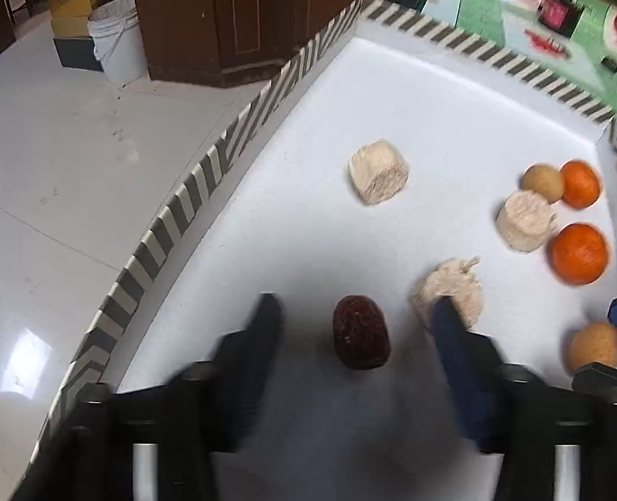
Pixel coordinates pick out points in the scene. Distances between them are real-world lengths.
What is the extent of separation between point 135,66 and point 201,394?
1834mm

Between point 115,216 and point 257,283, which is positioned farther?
point 115,216

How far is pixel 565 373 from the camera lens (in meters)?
0.13

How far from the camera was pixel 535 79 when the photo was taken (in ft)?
0.68

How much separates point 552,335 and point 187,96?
1594 mm

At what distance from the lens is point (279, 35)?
1317 mm

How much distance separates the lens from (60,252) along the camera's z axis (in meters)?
1.02

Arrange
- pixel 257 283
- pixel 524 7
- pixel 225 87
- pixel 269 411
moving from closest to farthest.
pixel 269 411, pixel 257 283, pixel 524 7, pixel 225 87

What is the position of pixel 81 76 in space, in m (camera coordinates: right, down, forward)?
(-1.304, -0.911, 1.543)

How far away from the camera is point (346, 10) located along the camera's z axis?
7.81 inches

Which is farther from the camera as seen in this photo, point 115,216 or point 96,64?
point 96,64

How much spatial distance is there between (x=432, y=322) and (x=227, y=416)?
0.07 m

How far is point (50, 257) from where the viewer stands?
100.9cm

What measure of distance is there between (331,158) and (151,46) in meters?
1.59

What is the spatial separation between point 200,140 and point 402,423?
1.32 m

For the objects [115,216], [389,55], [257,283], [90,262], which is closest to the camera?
[257,283]

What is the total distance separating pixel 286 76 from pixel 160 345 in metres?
0.13

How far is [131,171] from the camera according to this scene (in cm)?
119.8

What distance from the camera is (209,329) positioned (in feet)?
0.44

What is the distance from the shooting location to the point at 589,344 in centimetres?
11.5

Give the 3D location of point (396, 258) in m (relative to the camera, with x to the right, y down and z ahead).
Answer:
(0.039, 0.004, 0.156)

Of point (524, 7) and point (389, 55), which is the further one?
point (524, 7)

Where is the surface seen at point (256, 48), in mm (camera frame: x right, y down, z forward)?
(-245, -847, 1355)
